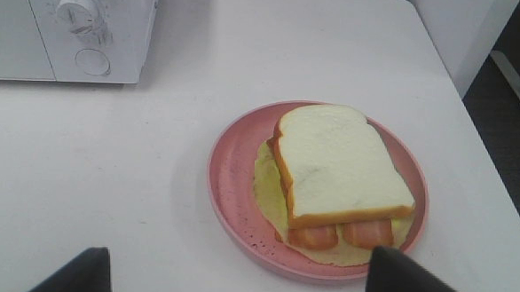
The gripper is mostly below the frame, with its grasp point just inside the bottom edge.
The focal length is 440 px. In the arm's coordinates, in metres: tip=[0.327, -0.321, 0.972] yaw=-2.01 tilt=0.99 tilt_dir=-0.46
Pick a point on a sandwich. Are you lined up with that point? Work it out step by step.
Sandwich: at (335, 201)
Spot straight below the gripper: below the image
Error right in the image ≈ 0.094 m
Error up in the image ≈ 0.148 m
Image right, in the arm's axes = (cos(yaw), sin(yaw)) = (cos(-2.01), sin(-2.01)) = (-0.425, -0.905)
Image up, in the arm's axes = (-sin(yaw), cos(yaw)) = (0.905, -0.425)
Move = error right × image right + error up × image up = 0.094 × (-0.425, -0.905) + 0.148 × (0.905, -0.425) = (0.094, -0.148) m
Goal = tip + move = (0.327, -0.321) + (0.094, -0.148) = (0.421, -0.469) m
Length of the move = √(0.094² + (-0.148)²) = 0.175 m
Lined up (within 0.02 m)? 0.175 ≥ 0.02, so no
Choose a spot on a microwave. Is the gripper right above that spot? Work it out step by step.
Microwave: at (61, 25)
Spot straight below the gripper: below the image
Error right in the image ≈ -0.168 m
Error up in the image ≈ 0.336 m
Image right, in the arm's axes = (cos(yaw), sin(yaw)) = (cos(-2.01), sin(-2.01)) = (-0.425, -0.905)
Image up, in the arm's axes = (-sin(yaw), cos(yaw)) = (0.905, -0.425)
Move = error right × image right + error up × image up = -0.168 × (-0.425, -0.905) + 0.336 × (0.905, -0.425) = (0.375, 0.009) m
Goal = tip + move = (0.327, -0.321) + (0.375, 0.009) = (0.702, -0.312) m
Length of the move = √(0.375² + 0.009²) = 0.375 m
Lined up (within 0.02 m)? 0.375 ≥ 0.02, so no
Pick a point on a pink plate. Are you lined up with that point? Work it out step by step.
Pink plate: at (233, 154)
Spot straight below the gripper: below the image
Error right in the image ≈ 0.010 m
Error up in the image ≈ 0.228 m
Image right, in the arm's axes = (cos(yaw), sin(yaw)) = (cos(-2.01), sin(-2.01)) = (-0.425, -0.905)
Image up, in the arm's axes = (-sin(yaw), cos(yaw)) = (0.905, -0.425)
Move = error right × image right + error up × image up = 0.010 × (-0.425, -0.905) + 0.228 × (0.905, -0.425) = (0.202, -0.106) m
Goal = tip + move = (0.327, -0.321) + (0.202, -0.106) = (0.529, -0.427) m
Length of the move = √(0.202² + (-0.106)²) = 0.228 m
Lined up (within 0.02 m)? 0.228 ≥ 0.02, so no
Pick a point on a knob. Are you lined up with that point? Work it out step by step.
Knob: at (77, 11)
Spot straight below the gripper: below the image
Error right in the image ≈ -0.144 m
Error up in the image ≈ 0.322 m
Image right, in the arm's axes = (cos(yaw), sin(yaw)) = (cos(-2.01), sin(-2.01)) = (-0.425, -0.905)
Image up, in the arm's axes = (-sin(yaw), cos(yaw)) = (0.905, -0.425)
Move = error right × image right + error up × image up = -0.144 × (-0.425, -0.905) + 0.322 × (0.905, -0.425) = (0.353, -0.007) m
Goal = tip + move = (0.327, -0.321) + (0.353, -0.007) = (0.680, -0.328) m
Length of the move = √(0.353² + (-0.007)²) = 0.353 m
Lined up (within 0.02 m)? 0.353 ≥ 0.02, so no
